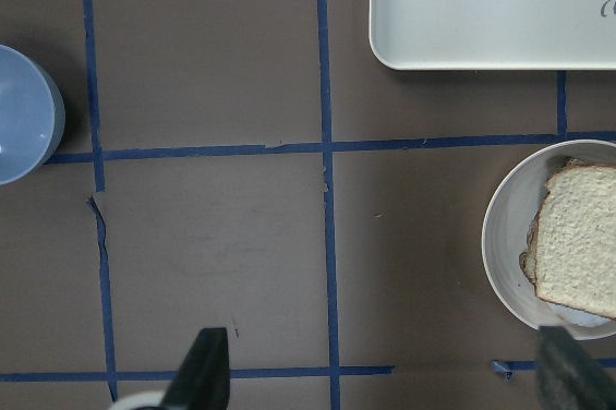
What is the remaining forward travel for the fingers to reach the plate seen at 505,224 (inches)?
13.9 in
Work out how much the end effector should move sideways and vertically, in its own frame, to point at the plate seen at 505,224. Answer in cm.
right by 15.4 cm / down by 4.9 cm
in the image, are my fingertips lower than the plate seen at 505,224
yes
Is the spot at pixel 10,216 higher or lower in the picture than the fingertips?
higher
